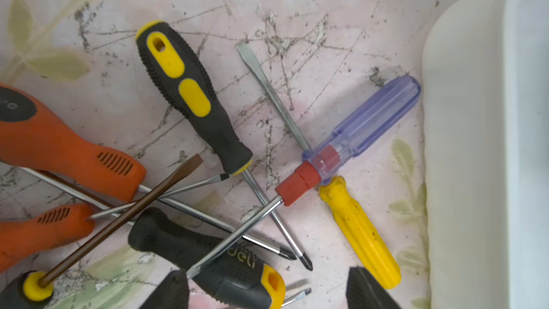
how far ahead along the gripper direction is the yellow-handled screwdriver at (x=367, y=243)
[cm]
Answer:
roughly 4.6 centimeters
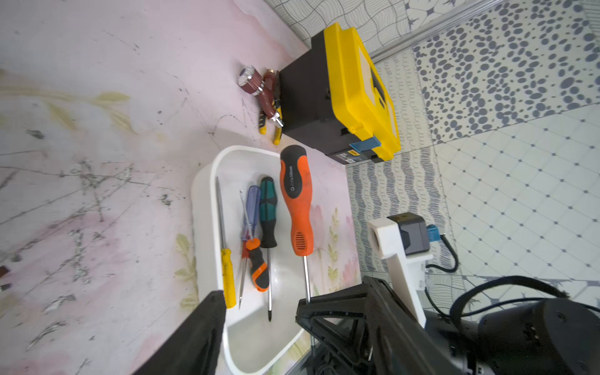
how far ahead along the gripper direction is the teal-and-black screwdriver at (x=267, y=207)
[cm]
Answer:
roughly 22.4 centimeters
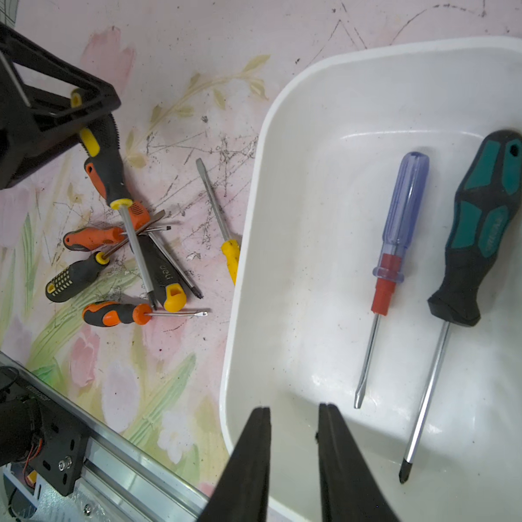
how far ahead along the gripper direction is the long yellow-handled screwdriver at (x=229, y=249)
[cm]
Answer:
roughly 16.7 centimeters
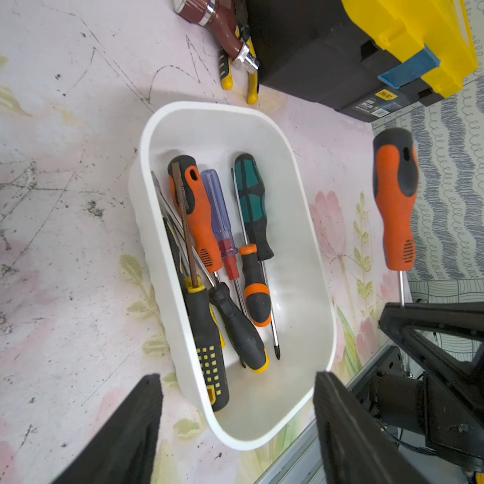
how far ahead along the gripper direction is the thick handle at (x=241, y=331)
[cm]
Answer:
roughly 12.1 centimeters
